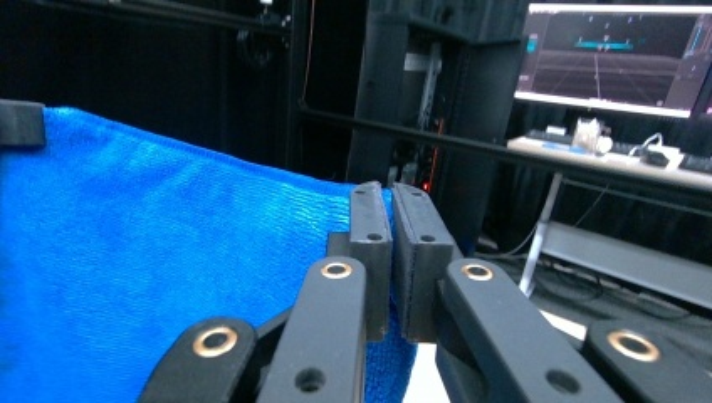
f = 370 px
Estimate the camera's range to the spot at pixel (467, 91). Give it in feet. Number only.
6.3
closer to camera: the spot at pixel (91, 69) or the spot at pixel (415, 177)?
spot at pixel (91, 69)
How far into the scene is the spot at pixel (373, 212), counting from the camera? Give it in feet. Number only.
0.3
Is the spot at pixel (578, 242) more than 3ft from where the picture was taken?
Yes
